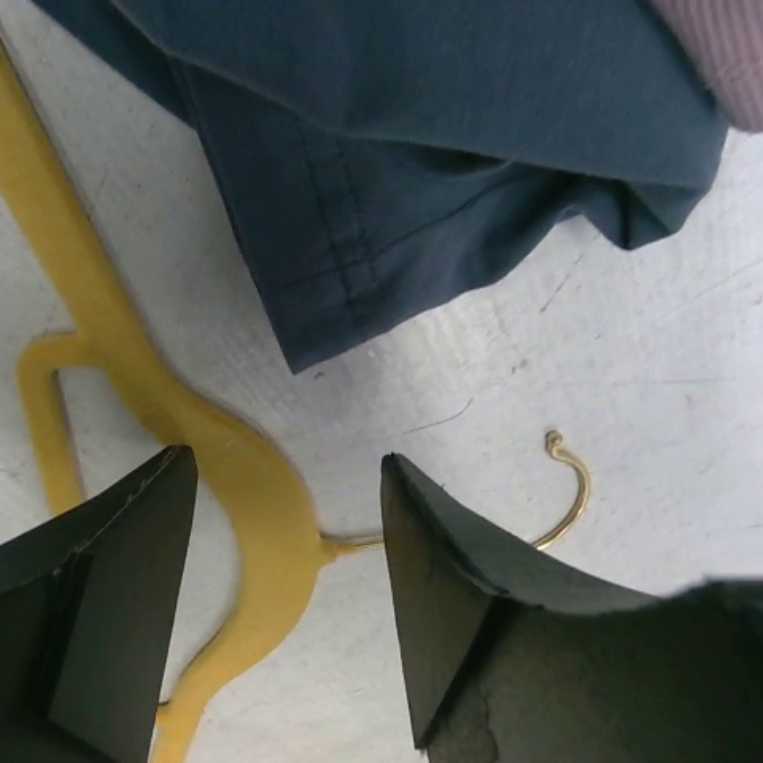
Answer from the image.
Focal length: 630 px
- TCP lateral offset to the navy cloth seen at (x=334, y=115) (cm): 0.9 to the right
- the pale pink garment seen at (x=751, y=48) left-right relation to gripper: right
- TCP approach offset of the navy cloth (cm): 0.7
- fingers to the pale pink garment forward along the approach axis (cm): 1.4
